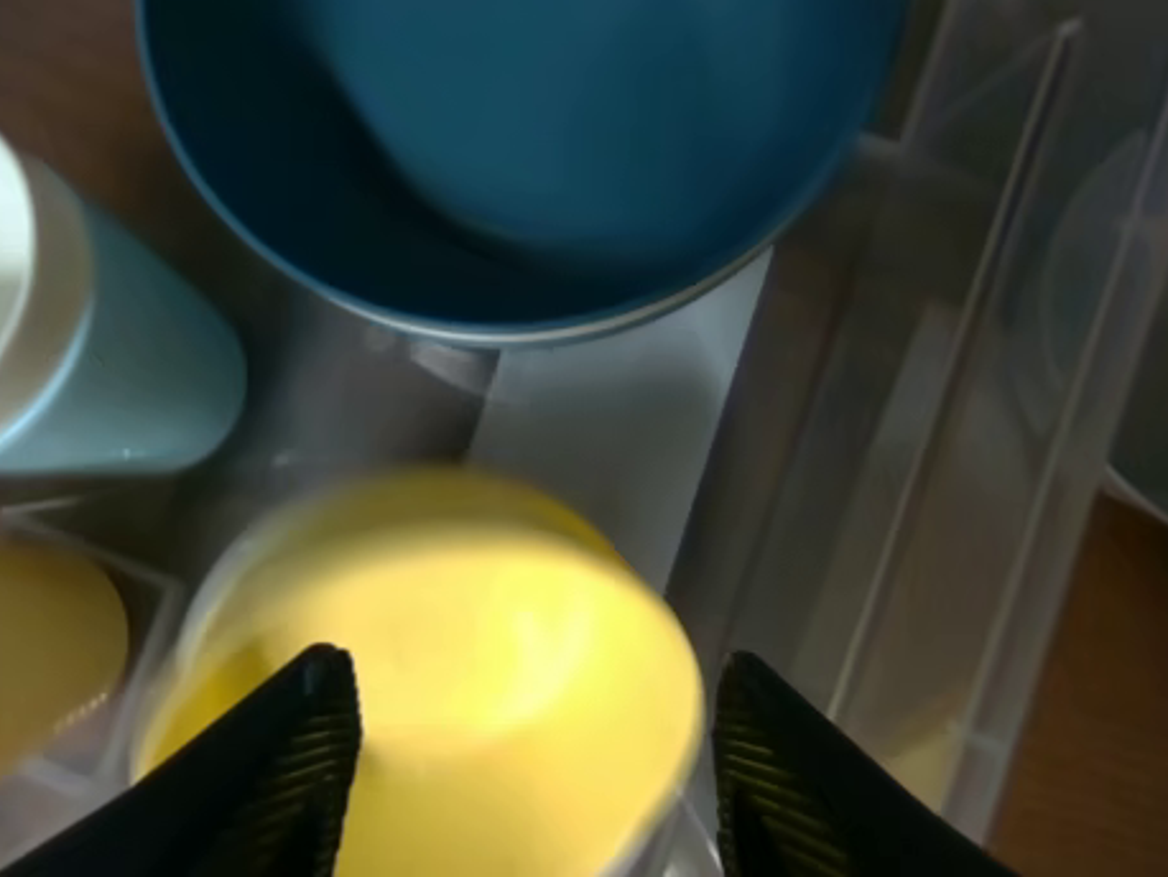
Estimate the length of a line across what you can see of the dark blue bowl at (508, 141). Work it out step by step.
Actual size ≈ 14.4 cm
Edge pixels: (177, 151), (845, 151)
Size in the image = 845 - 177 = 668 px
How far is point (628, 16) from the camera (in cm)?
23.9
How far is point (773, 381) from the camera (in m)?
0.260
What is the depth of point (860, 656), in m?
0.251
